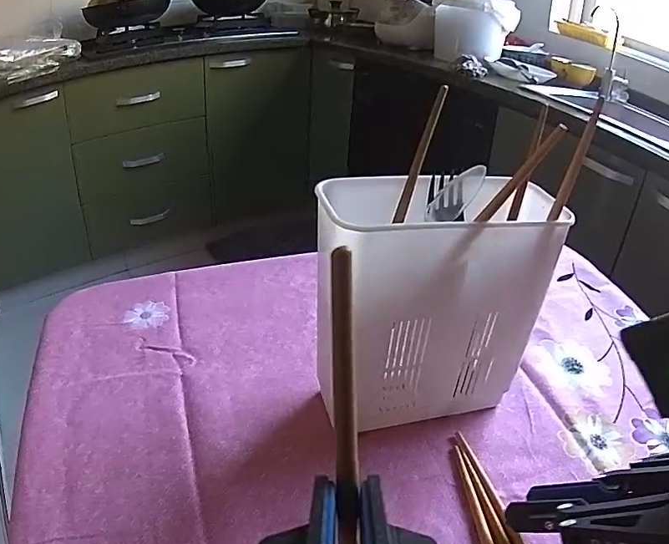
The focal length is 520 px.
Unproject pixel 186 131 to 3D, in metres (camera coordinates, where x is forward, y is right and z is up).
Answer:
(1.687, -0.504, 0.498)

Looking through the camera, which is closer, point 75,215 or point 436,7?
point 436,7

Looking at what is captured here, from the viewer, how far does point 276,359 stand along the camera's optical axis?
0.394m

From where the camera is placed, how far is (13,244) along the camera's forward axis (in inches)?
60.08

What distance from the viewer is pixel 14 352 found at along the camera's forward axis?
55.84 inches

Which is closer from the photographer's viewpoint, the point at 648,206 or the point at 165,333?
the point at 165,333

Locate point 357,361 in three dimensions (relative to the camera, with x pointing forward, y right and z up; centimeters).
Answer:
(29.5, 1.4, -5.2)

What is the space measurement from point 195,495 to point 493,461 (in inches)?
7.79

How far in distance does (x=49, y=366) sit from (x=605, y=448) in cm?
44.5

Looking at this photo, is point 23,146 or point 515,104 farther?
point 23,146

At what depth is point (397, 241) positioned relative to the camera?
0.253 meters

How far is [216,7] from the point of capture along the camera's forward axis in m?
1.730

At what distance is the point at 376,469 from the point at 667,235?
82.3cm

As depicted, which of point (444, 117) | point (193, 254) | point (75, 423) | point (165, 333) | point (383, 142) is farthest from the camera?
point (193, 254)

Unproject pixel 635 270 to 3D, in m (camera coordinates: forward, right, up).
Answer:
(0.912, 0.602, 0.027)

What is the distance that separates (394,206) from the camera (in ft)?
1.008

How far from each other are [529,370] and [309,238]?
1.650 meters

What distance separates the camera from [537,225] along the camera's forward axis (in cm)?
26.8

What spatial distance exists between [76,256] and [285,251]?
2.549 ft

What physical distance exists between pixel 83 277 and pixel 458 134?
1.359 meters

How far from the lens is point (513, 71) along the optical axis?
48.22 inches

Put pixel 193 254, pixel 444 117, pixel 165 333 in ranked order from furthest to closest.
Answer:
pixel 193 254
pixel 444 117
pixel 165 333

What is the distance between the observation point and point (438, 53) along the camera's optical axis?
4.630 feet
